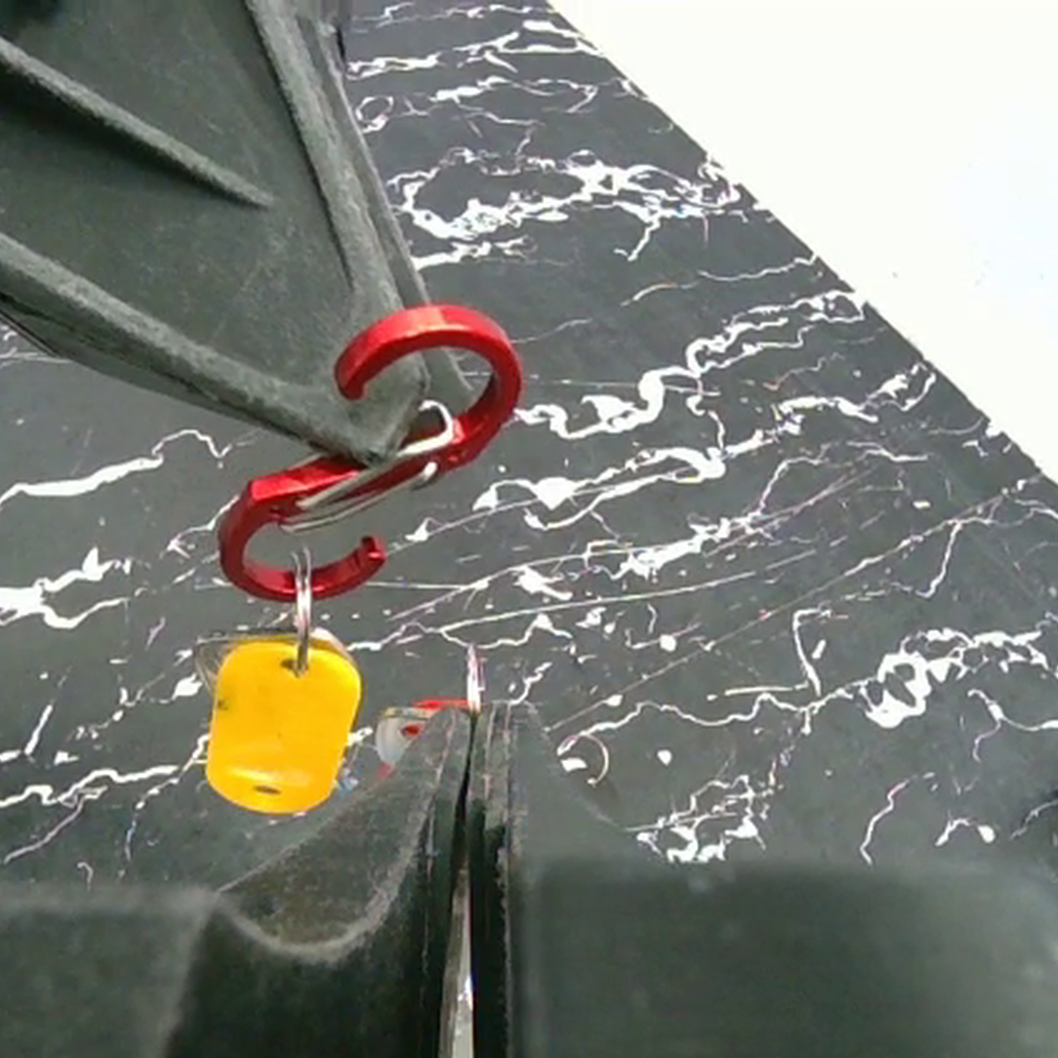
**The gripper's maximum opening is 5 centimeters. Is the yellow-headed key too wide to go between the fingers? Reply YES or NO.**
NO

**To get the yellow-headed key onto the red S-shaped clip, is the required image direction down or up?**
up

**Right or left? Which way must the yellow-headed key be moved for it to appear horizontally centred in the photo?**
right

